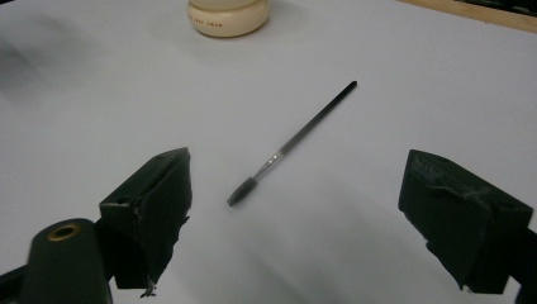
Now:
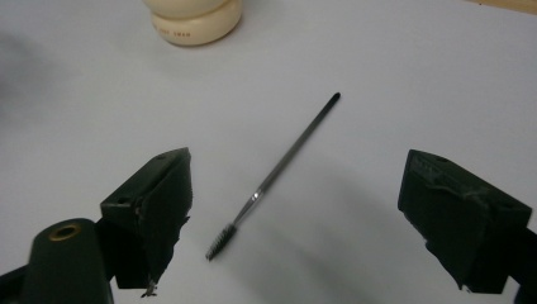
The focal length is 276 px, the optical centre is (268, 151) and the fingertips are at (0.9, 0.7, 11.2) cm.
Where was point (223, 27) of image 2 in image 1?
[252, 23]
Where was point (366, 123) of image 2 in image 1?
[379, 110]
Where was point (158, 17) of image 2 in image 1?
[194, 7]
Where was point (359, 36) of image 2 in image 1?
[374, 39]
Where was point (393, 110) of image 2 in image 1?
[404, 102]
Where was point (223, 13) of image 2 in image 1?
[253, 10]
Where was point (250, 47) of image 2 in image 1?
[275, 42]
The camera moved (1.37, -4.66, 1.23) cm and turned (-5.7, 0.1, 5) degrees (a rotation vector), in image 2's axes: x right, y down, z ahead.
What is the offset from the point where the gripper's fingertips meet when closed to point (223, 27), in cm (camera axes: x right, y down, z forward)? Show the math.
In image 1: (252, 23)
Lens distortion: small
Without the rotation = (252, 23) rotated by (5.7, -0.1, -5) degrees = (238, -10)
Shift in y = -10 - 27 = -37 px
Pixels from centre = -10 - 151 = -161 px
Depth = (focal length × move down - pixels from centre × move ahead) / shift = (276 × (-4.66) - (-161) × 1.23) / (-37) = (-1286.16 - (-198.03)) / (-37) = -1088.13 / (-37) = 29.4 cm
Right of the camera = (x - centre x) × depth / focal length = (223 - 268) × 29.4 / 276 = -4.8 cm
Down from the camera = (y - centre y) × depth / focal length = (27 - 151) × 29.4 / 276 = -13.2 cm
Offset = (right, down, depth) - fingertips = (-4.8, -13.2, 29.4) - (0.9, 0.7, 11.2) = (-5.7, -13.9, 18.2) cm
Between the fingers? no
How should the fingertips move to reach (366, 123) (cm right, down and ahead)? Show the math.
In image 1: (379, 110)
Lens distortion: small
Without the rotation = (379, 110) rotated by (5.7, -0.1, -5) degrees = (376, 72)
Shift in y = 72 - 123 = -51 px
Pixels from centre = 72 - 151 = -79 px
Depth = (focal length × move down - pixels from centre × move ahead) / shift = (276 × (-4.66) - (-79) × 1.23) / (-51) = (-1286.16 - (-97.17)) / (-51) = -1188.99 / (-51) = 23.3 cm
Right of the camera = (x - centre x) × depth / focal length = (366 - 268) × 23.3 / 276 = 8.3 cm
Down from the camera = (y - centre y) × depth / focal length = (123 - 151) × 23.3 / 276 = -2.4 cm
Offset = (right, down, depth) - fingertips = (8.3, -2.4, 23.3) - (0.9, 0.7, 11.2) = (7.4, -3.1, 12.1) cm
Between the fingers? no
